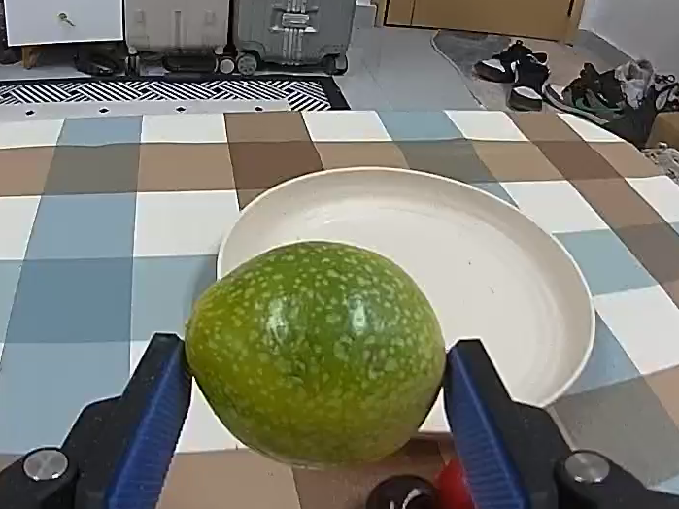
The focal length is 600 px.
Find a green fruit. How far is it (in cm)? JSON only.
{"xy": [313, 350], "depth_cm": 10.3}
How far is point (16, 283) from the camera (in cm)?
29.4
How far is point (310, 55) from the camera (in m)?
1.65
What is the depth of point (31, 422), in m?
0.23
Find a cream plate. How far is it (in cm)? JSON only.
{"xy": [502, 284], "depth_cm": 33.3}
